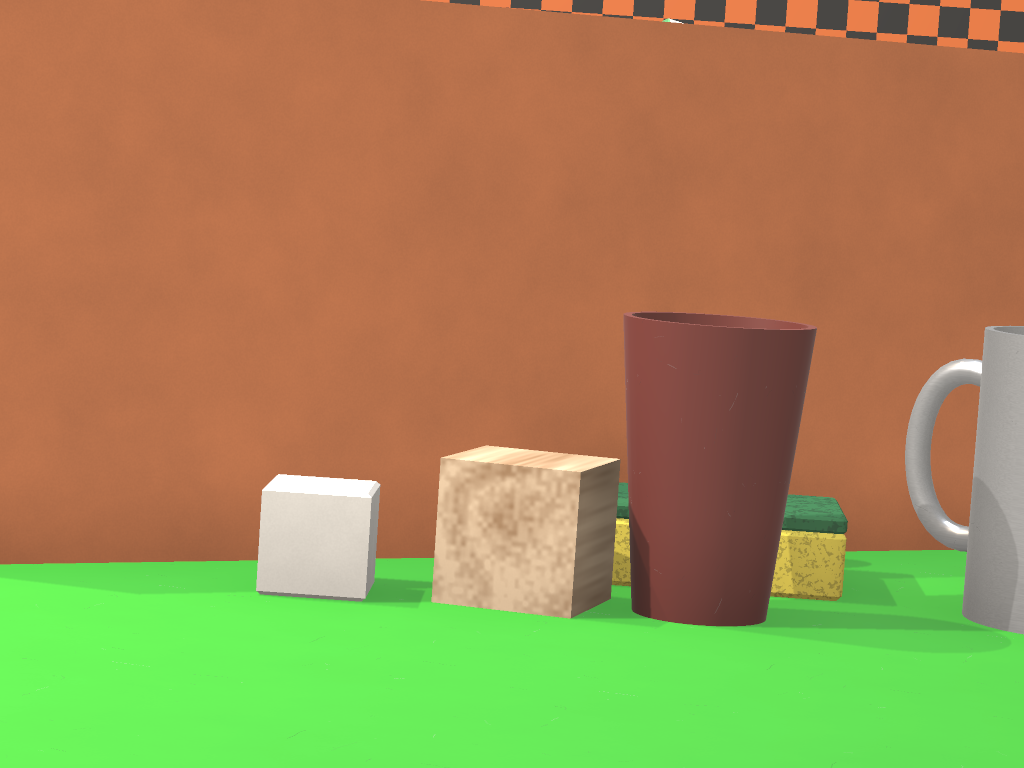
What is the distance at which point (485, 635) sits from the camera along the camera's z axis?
101.2 centimetres

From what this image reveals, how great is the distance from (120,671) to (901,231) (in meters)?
0.494

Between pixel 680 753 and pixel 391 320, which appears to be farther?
pixel 391 320

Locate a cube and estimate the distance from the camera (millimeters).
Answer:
(318,537), 1062 millimeters

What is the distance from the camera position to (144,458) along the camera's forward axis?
1.118 m

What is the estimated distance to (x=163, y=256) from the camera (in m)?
1.112

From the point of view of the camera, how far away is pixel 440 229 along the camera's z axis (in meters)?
1.168

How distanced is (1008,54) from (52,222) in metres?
0.445

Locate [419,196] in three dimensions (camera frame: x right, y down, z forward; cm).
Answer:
(-3.6, -7.4, 116.2)

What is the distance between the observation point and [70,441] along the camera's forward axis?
110.3 cm

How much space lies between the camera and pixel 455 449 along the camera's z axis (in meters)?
1.182

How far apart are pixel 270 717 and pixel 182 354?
0.963ft

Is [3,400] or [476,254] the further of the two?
[476,254]

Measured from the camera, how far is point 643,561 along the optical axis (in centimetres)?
107.1

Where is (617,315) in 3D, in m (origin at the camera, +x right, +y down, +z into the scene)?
(0.043, -0.028, 1.212)

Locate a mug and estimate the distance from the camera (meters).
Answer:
(992, 478), 1.102 meters

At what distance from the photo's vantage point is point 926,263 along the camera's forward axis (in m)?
1.285

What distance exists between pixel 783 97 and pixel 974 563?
0.234 m

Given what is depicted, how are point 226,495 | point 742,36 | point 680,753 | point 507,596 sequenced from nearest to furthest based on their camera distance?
point 680,753, point 507,596, point 226,495, point 742,36
